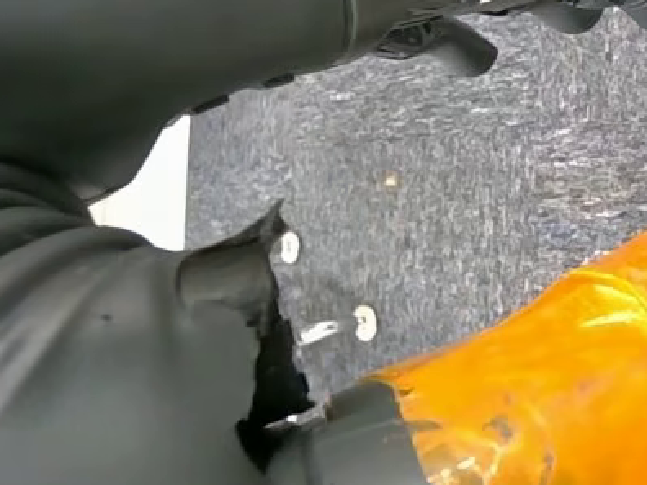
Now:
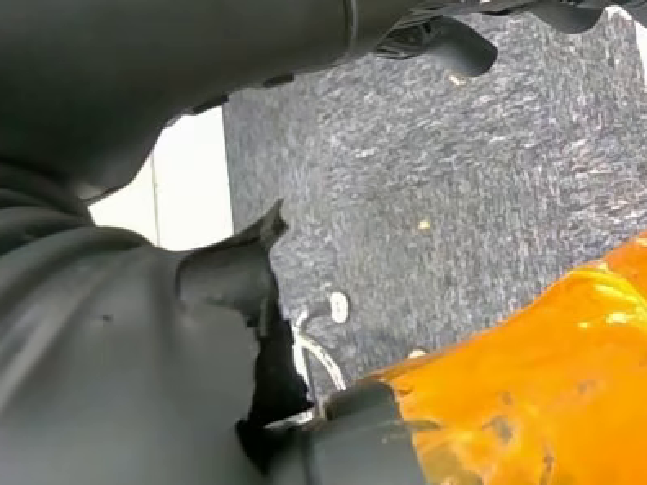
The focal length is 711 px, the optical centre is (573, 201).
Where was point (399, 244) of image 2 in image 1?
[362, 196]
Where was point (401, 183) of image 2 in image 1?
[373, 135]
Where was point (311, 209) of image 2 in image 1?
[274, 143]
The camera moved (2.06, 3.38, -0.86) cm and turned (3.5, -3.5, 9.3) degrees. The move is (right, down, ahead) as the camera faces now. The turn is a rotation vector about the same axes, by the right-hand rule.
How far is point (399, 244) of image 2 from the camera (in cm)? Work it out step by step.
In image 1: (362, 196)
Lens distortion: small
Corrected for the turn = (362, 196) rotated by (-3.5, 3.5, -9.3) degrees = (413, 269)
Shift in y = 269 - 244 = 25 px
Pixels from centre = 269 - 201 = 68 px
Depth = (focal length * move down - pixels from centre * move ahead) / shift = (711 * 3.38 - 68 * (-0.86)) / 25 = (2403.18 - (-58.48)) / 25 = 2461.66 / 25 = 98.5 cm
